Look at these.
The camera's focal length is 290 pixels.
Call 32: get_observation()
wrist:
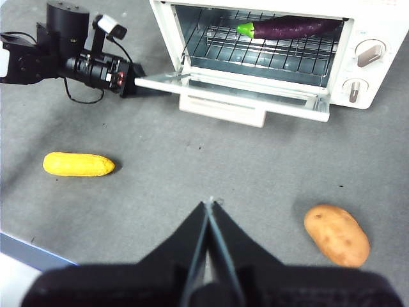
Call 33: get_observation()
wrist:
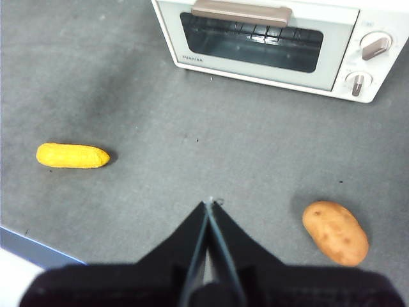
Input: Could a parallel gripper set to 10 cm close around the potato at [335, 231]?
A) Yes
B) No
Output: A) Yes
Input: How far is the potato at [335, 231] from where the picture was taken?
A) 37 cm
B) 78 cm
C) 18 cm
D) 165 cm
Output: A) 37 cm
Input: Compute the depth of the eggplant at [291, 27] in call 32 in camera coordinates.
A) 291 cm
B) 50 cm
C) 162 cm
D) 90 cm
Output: B) 50 cm
